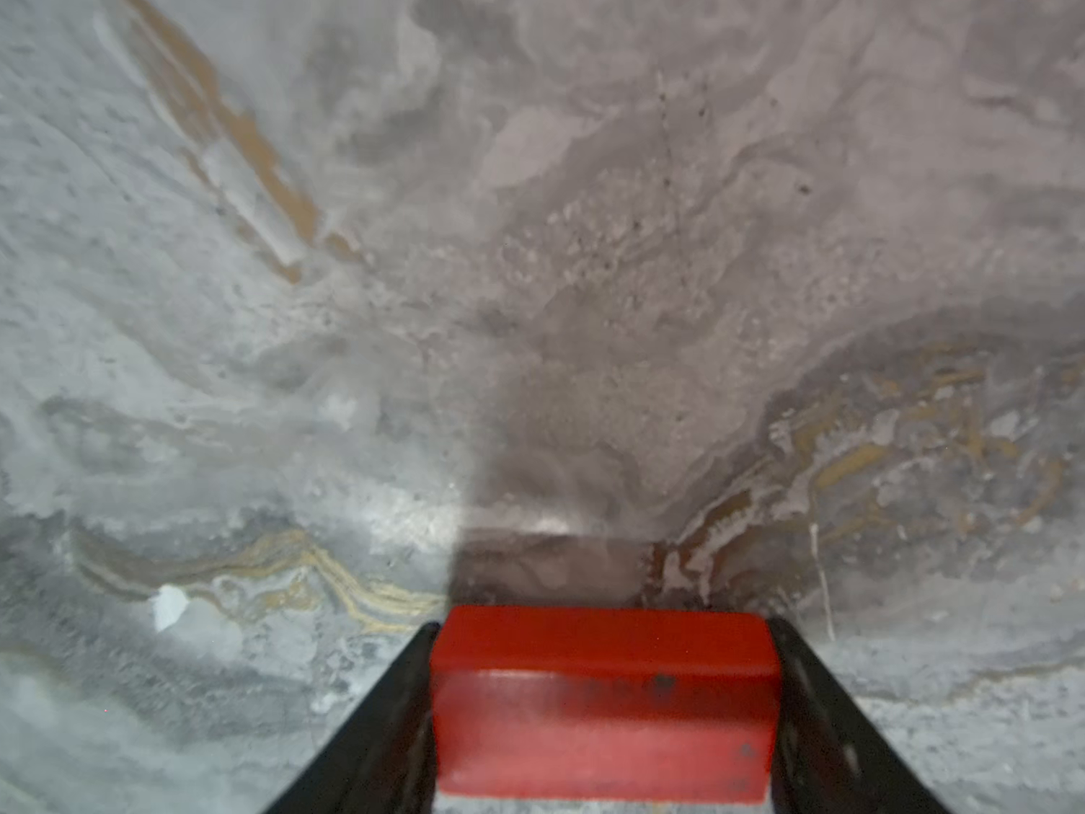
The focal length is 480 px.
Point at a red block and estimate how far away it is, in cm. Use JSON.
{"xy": [585, 704], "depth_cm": 8.1}
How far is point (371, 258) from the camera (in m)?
0.08
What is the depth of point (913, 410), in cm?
8.3
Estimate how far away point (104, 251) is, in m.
0.08
